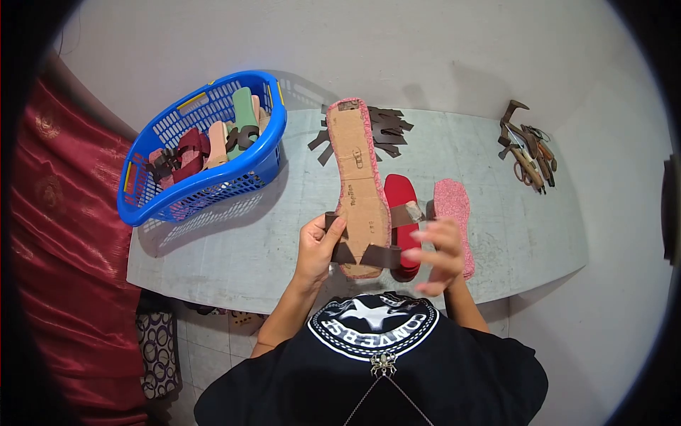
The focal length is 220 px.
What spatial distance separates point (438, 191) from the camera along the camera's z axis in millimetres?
511

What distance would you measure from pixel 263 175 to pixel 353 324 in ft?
1.515

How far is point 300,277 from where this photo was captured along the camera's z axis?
0.927 ft

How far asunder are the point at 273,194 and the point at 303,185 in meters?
0.092

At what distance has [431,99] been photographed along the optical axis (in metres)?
0.668

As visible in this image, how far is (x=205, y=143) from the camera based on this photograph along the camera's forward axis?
575 millimetres

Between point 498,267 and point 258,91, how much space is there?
88.4 cm

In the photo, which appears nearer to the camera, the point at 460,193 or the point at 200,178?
the point at 200,178

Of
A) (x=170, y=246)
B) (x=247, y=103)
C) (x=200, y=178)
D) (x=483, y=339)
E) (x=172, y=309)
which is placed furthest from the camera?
(x=172, y=309)

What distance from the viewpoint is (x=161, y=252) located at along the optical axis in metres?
0.535

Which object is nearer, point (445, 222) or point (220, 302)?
point (445, 222)

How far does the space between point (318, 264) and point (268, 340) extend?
7.24 inches

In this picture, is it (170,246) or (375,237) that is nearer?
(375,237)

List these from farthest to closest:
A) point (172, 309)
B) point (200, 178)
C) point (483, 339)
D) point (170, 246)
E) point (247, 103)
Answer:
point (172, 309)
point (170, 246)
point (247, 103)
point (200, 178)
point (483, 339)

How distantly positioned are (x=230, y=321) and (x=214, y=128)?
1159 millimetres

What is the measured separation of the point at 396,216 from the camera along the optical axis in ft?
0.922

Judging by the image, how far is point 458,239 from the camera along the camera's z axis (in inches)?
9.34

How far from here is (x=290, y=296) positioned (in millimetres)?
292

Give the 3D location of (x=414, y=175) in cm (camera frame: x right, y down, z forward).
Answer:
(20.5, -10.4, 62.7)

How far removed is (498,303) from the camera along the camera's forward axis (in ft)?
3.540

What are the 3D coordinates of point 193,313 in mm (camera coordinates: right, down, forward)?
(-1066, 716, 1123)

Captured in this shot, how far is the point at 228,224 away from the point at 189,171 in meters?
0.202

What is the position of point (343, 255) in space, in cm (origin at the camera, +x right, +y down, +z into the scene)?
(-0.3, 6.2, 30.0)
